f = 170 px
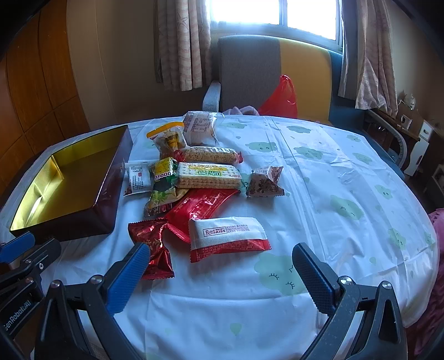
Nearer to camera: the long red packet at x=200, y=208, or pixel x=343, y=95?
The long red packet at x=200, y=208
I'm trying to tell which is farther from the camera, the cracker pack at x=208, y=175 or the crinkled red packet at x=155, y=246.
The cracker pack
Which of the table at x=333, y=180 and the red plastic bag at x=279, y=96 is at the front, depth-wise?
The table
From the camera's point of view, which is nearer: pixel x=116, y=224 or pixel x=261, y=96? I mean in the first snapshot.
Pixel x=116, y=224
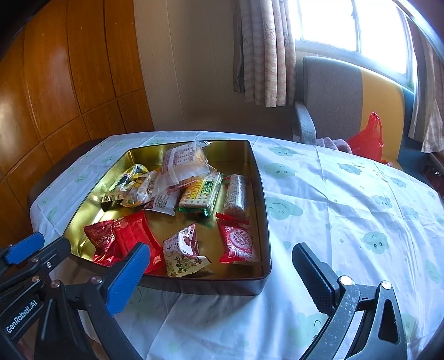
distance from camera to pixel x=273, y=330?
Approximately 12.2 cm
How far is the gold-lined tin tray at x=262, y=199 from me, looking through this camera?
Approximately 19.7 cm
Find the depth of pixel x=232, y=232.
Approximately 19.7 cm
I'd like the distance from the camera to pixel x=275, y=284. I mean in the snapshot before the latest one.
Approximately 15.1 cm
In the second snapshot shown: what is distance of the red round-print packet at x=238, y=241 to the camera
Approximately 18.2 cm
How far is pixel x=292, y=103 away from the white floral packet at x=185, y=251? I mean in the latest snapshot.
Approximately 114.0 cm
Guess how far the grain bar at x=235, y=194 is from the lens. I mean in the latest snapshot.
Approximately 23.9 cm
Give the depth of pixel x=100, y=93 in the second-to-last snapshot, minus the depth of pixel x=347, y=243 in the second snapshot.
93.5 cm
